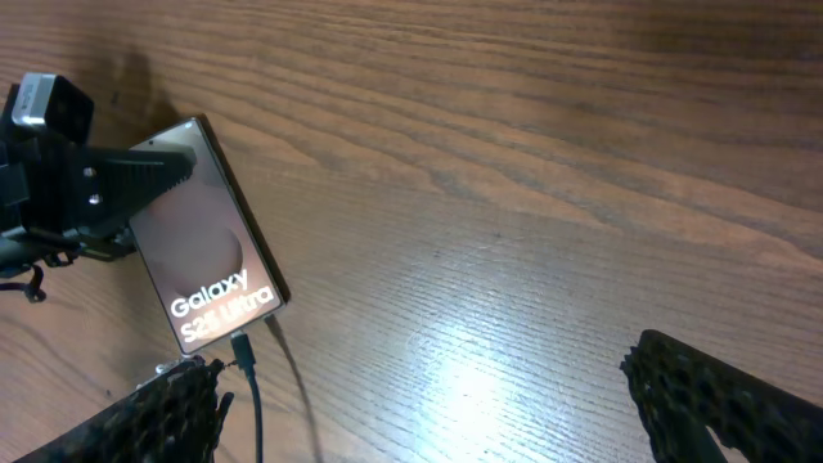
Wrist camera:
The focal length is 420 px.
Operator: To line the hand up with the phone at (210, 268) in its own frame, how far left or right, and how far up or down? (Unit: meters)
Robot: 0.147 meters left, then 0.082 meters down
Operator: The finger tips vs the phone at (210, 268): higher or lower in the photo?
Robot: lower
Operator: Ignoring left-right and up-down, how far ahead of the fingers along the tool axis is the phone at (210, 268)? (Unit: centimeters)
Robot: 19.5 centimeters
